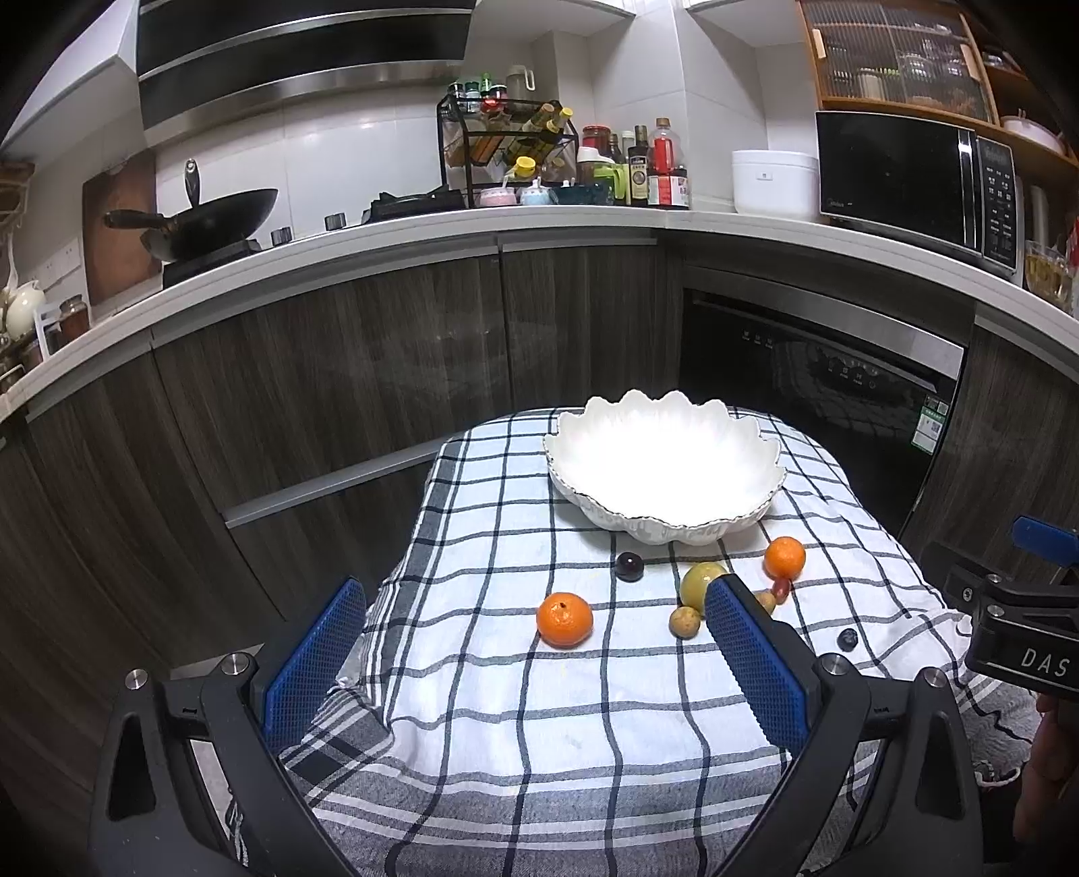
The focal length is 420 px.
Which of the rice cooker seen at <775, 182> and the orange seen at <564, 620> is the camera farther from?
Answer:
The rice cooker, it's more distant.
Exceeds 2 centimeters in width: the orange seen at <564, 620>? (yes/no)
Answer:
Yes
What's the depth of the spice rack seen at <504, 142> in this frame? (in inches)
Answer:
Roughly 33.9 inches from the viewpoint.
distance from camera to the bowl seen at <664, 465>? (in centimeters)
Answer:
Approximately 52.8 centimeters.
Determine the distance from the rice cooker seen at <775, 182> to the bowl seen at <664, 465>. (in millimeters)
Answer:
Close to 750 millimeters.
